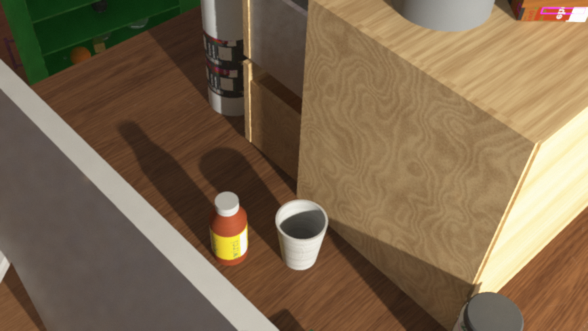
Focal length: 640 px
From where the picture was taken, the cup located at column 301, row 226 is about 87.9 cm away.
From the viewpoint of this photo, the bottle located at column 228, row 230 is 81.4 cm away.
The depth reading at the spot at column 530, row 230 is 76.6 cm.
